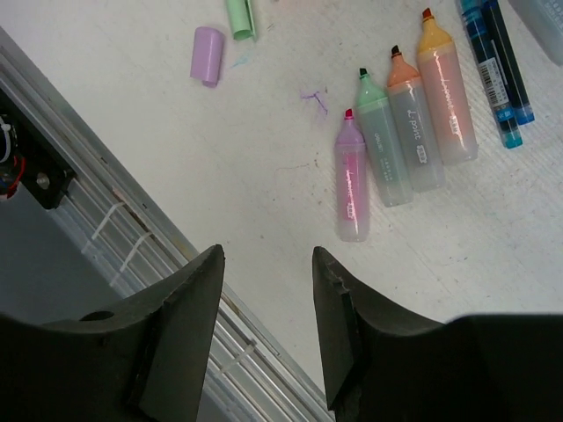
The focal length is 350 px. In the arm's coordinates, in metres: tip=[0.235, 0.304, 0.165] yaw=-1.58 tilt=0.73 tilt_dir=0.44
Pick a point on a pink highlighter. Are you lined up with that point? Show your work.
Pink highlighter: pixel (353, 198)
Where the gripper would land if lowered vertically: (337, 197)
Error right in the image ~ 0.012 m
Error up in the image ~ 0.000 m
Image right, in the arm's axes = (cos(yaw), sin(yaw)) = (cos(-1.58), sin(-1.58)) = (-0.009, -1.000)
Image up, in the arm's axes = (-sin(yaw), cos(yaw)) = (1.000, -0.009)
Move = error right * image right + error up * image up = 0.012 * (-0.009, -1.000) + 0.000 * (1.000, -0.009) = (0.000, -0.012) m
Target = tip + move = (0.235, 0.304) + (0.000, -0.012) = (0.235, 0.292) m
Length of the move = sqrt(0.000**2 + (-0.012)**2) = 0.012 m
Lined up (within 0.02 m)? 0.012 < 0.02, so yes
